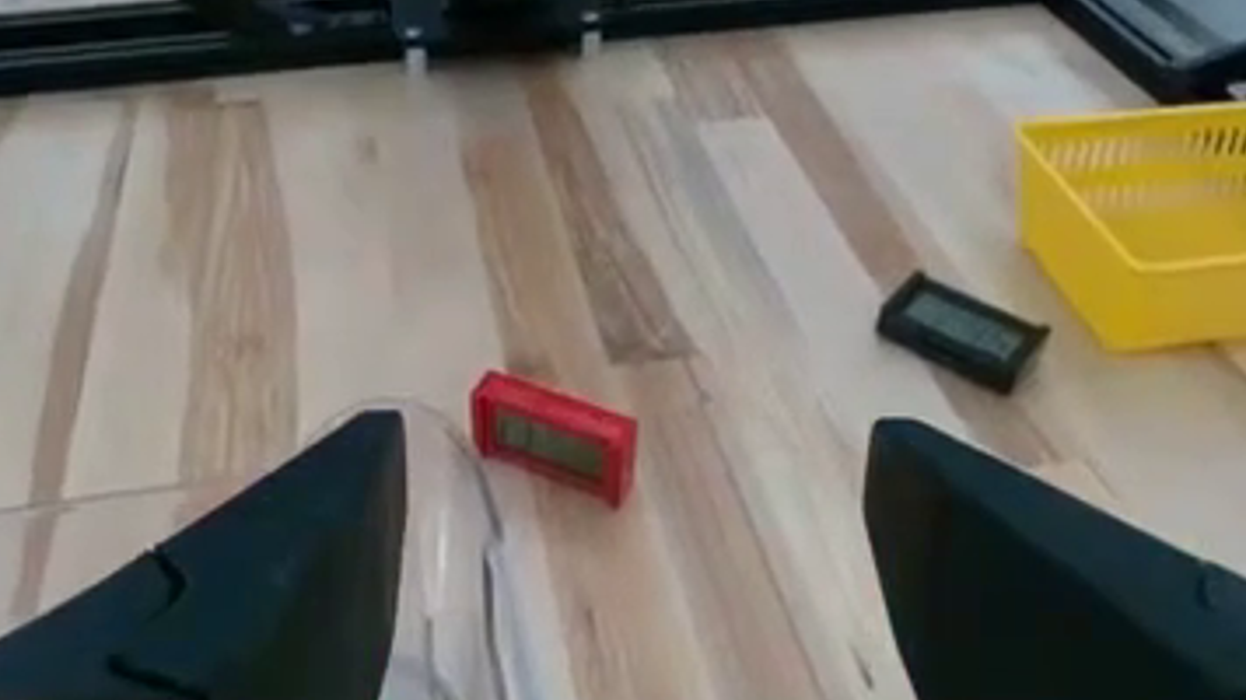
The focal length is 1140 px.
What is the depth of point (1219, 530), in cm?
41.3
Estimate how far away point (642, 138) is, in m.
0.630
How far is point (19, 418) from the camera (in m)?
0.465
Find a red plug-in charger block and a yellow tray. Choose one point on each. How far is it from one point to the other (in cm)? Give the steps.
Red plug-in charger block: at (544, 432), depth ≈ 42.2 cm
Yellow tray: at (1226, 225), depth ≈ 55.2 cm
Gap across the image ≈ 34.5 cm
Depth gap = 55.2 - 42.2 = 13.0 cm
Distance = √(gap across the image² + depth gap²) = √(34.5² + 13.0²) = 36.9 cm
